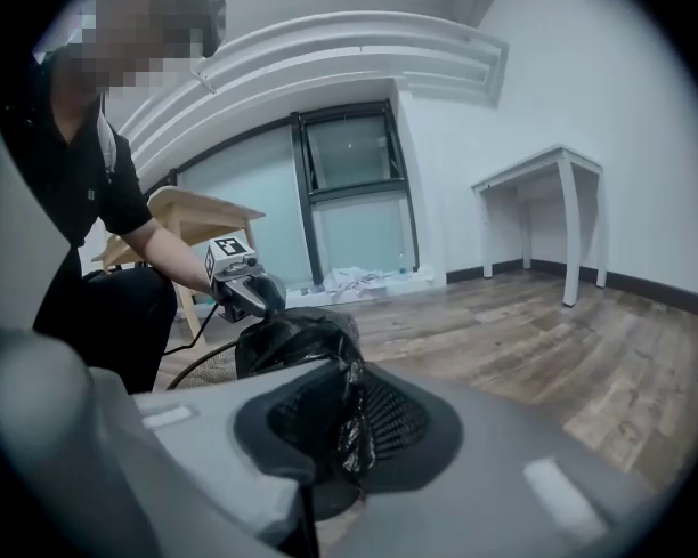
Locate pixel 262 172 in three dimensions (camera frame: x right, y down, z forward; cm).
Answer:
(-89.2, -109.0, 150.5)

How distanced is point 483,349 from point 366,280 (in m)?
0.928

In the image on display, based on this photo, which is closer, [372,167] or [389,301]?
[389,301]

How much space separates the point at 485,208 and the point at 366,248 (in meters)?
1.085

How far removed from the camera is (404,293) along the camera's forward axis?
1.255 meters

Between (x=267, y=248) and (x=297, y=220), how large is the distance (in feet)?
1.370

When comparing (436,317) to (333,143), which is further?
(333,143)

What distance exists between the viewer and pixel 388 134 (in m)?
1.383

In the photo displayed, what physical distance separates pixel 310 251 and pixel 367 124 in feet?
4.768

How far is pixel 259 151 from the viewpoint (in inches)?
57.34

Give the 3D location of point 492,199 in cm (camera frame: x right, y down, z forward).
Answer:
(119.0, -66.6, 110.3)

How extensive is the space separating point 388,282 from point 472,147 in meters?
1.386

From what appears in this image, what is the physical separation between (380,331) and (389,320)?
5.02 inches

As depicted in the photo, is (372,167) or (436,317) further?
(372,167)

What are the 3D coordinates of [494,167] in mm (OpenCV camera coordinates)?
(1262, -975, 1060)

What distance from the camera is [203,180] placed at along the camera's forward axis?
1533 millimetres

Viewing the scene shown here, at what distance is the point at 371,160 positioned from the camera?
1.561m

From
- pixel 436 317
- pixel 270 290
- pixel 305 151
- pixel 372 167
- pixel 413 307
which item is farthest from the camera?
pixel 372 167

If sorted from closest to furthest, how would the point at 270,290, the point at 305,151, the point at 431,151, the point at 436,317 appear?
the point at 270,290 → the point at 436,317 → the point at 431,151 → the point at 305,151

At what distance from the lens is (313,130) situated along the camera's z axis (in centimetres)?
143.6

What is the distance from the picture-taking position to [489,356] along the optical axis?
0.435 metres

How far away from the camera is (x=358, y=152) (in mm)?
1534

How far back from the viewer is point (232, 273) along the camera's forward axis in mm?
284
